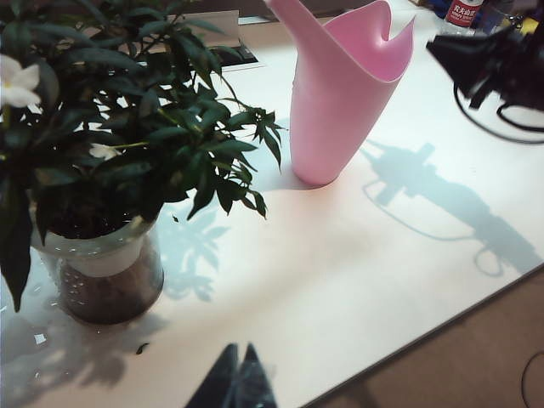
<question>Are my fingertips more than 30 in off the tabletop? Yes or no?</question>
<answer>No</answer>
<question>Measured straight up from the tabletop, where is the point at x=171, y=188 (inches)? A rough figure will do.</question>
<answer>It's 10 in up.</answer>
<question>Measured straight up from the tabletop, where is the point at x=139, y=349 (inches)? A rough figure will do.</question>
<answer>Its height is 0 in.</answer>
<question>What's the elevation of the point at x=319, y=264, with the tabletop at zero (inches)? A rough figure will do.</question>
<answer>It's 0 in up.</answer>
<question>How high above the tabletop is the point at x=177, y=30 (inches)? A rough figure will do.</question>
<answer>It's 12 in up.</answer>
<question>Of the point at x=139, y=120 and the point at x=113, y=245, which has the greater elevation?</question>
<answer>It's the point at x=139, y=120.</answer>
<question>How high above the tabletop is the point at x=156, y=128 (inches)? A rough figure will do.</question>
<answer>It's 11 in up.</answer>
